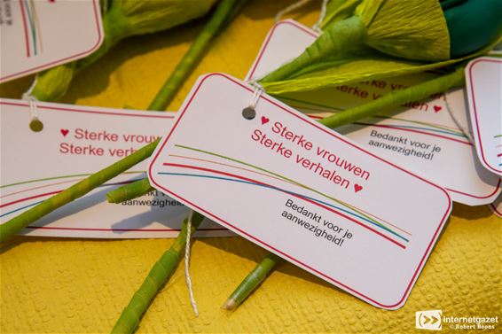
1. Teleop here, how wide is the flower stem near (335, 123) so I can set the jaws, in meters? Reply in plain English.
In reality, the flower stem near (335, 123) is 0.005 m wide.
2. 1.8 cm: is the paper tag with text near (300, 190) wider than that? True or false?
true
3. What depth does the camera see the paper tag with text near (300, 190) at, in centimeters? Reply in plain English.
In camera coordinates, the paper tag with text near (300, 190) has a depth of 23.2 cm.
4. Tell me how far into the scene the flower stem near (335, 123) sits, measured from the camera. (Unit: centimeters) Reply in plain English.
The flower stem near (335, 123) appears at a camera distance of 24.1 cm.
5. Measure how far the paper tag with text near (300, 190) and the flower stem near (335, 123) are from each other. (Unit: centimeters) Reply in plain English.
The Euclidean distance from the paper tag with text near (300, 190) to the flower stem near (335, 123) measures 2.5 cm.
